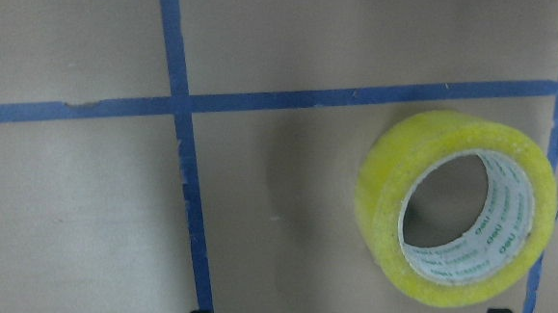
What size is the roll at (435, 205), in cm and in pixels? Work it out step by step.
True size ≈ 12.2 cm
Endpoints: (357, 185), (550, 236)
Size in pixels = √((550 - 357)² + (236 - 185)²) = 200 px
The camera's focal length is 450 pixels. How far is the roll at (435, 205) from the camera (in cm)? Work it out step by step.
Depth = focal length · true size / size in pixels = 450 · 12.2 / 200 = 27.4 cm
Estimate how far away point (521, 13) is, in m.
0.272
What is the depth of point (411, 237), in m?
0.313
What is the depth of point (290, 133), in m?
0.275
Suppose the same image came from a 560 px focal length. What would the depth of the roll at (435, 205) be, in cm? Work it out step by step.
Depth = focal length · true size / size in pixels = 560 · 12.2 / 200 = 34.2 cm
